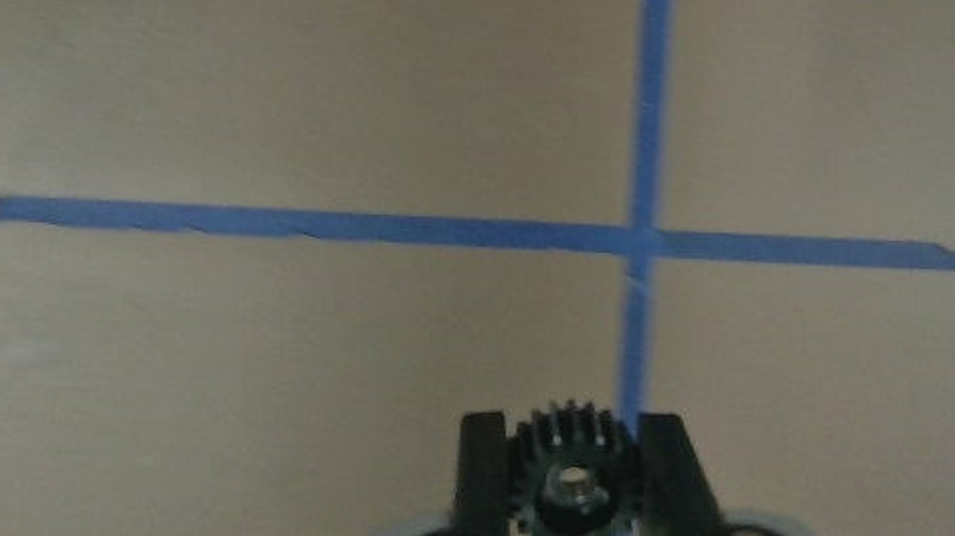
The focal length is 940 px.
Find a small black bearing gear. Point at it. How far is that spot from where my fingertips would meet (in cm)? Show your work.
Where the fingertips would meet: pixel (571, 472), depth ≈ 16.0 cm
Small black bearing gear: pixel (575, 478), depth ≈ 15.4 cm
Forward = object depth - fingertip depth = 15.4 - 16.0 = -0.6 cm
Right of the fingertips ≈ 0.0 cm
Down from the fingertips ≈ -0.1 cm
Straight-line distance = √(forward² + right² + down²) = √((-0.6)² + 0.0² + (-0.1)²) = 0.6 cm
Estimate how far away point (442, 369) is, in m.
0.33
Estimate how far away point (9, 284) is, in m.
0.32
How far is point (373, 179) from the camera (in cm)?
31.6
